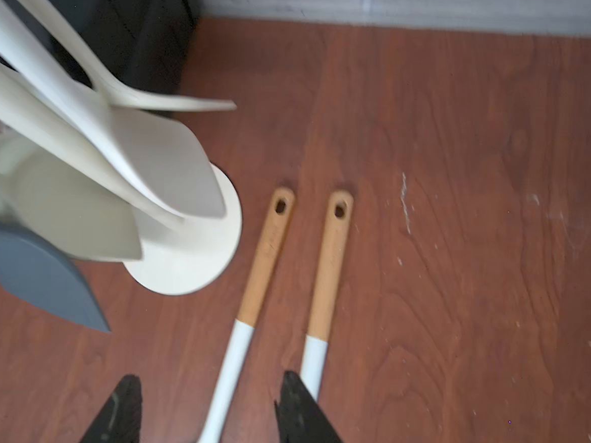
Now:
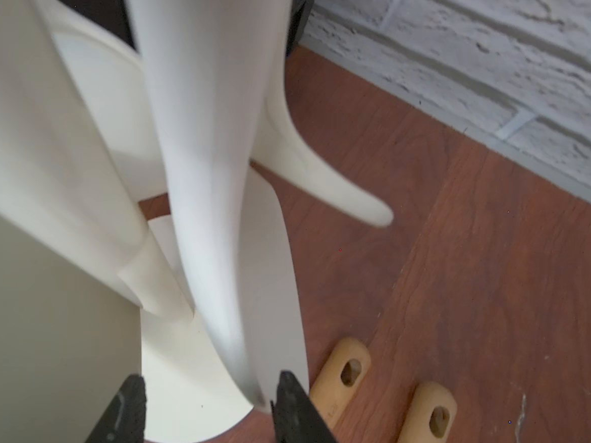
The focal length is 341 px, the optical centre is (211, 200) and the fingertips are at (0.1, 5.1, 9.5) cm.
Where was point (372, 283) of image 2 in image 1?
[290, 150]
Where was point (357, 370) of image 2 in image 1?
[284, 203]
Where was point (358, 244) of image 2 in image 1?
[275, 130]
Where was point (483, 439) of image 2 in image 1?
[381, 211]
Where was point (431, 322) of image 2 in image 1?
[334, 157]
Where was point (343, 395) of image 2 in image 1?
[280, 220]
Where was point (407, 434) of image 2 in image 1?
[325, 226]
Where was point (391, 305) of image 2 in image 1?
[305, 158]
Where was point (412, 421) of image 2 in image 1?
[327, 217]
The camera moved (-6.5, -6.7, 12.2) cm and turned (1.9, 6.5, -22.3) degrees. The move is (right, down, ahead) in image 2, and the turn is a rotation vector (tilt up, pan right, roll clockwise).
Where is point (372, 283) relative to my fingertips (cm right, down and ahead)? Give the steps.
In image 1: (290, 150)
Lens distortion: small
Without the rotation = (290, 150) rotated by (-1.9, -6.5, 22.3) degrees = (261, 188)
Shift in x = 261 - 372 = -111 px
Pixels from centre = 261 - 211 = 50 px
Depth = (focal length × move right - pixels from centre × move ahead) / shift = (341 × (-6.5) - 50 × 12.2) / (-111) = (-2216.5 - 610) / (-111) = -2826.5 / (-111) = 25.5 cm
Right of the camera ≈ 12.1 cm
Down from the camera ≈ 5.9 cm
From the fingertips = (right, down, depth) - fingertips = (12.1, 5.9, 25.5) - (0.1, 5.1, 9.5) = (12.0, 0.8, 16.0) cm
Would the fingertips close on that exact spot? no
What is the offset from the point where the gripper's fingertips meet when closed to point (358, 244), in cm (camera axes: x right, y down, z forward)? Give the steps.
In image 1: (275, 130)
Lens distortion: small
Without the rotation = (275, 130) rotated by (-1.9, -6.5, 22.3) degrees = (255, 164)
Shift in x = 255 - 358 = -103 px
Pixels from centre = 255 - 211 = 44 px
Depth = (focal length × move right - pixels from centre × move ahead) / shift = (341 × (-6.5) - 44 × 12.2) / (-103) = (-2216.5 - 536.8) / (-103) = -2753.3 / (-103) = 26.7 cm
Right of the camera ≈ 11.6 cm
Down from the camera ≈ 3.3 cm
From the fingertips = (right, down, depth) - fingertips = (11.6, 3.3, 26.7) - (0.1, 5.1, 9.5) = (11.5, -1.8, 17.2) cm
Would the fingertips close on that exact spot? no
